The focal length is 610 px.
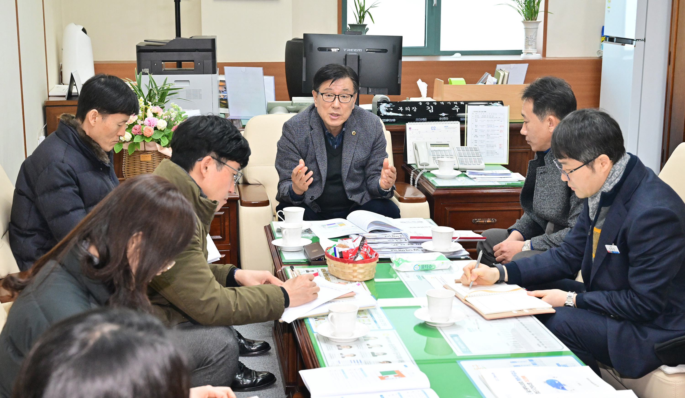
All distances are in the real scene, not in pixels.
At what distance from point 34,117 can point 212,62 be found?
1.21m

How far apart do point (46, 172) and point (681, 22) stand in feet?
14.6

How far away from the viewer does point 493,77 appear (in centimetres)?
433

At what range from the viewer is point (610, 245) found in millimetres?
1688

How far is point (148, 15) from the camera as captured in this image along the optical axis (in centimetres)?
504

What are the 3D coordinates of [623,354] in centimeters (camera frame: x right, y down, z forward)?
(74, 41, 160)

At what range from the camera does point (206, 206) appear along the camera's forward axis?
1.75m

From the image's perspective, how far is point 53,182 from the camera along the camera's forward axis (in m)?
2.08

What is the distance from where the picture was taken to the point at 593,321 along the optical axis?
1.67 meters

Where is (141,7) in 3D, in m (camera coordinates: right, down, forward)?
(-1.67, -1.59, 5.02)

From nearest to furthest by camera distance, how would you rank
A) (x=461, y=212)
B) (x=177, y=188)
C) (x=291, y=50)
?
(x=177, y=188) < (x=461, y=212) < (x=291, y=50)

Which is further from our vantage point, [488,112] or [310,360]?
[488,112]

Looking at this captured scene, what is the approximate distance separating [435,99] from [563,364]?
2.93 m

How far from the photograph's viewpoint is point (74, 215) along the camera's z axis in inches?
82.8

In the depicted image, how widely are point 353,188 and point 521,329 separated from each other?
1.48 metres

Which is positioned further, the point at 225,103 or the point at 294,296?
the point at 225,103

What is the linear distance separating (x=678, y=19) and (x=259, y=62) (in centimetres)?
324

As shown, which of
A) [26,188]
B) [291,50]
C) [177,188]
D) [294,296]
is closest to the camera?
[177,188]

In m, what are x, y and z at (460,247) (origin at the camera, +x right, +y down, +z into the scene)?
(0.42, 0.17, 2.14)

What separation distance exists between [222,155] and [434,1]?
14.4 ft

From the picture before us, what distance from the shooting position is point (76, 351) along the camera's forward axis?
638 millimetres

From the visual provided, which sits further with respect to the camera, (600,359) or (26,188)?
(26,188)

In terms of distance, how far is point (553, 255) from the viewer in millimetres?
1973
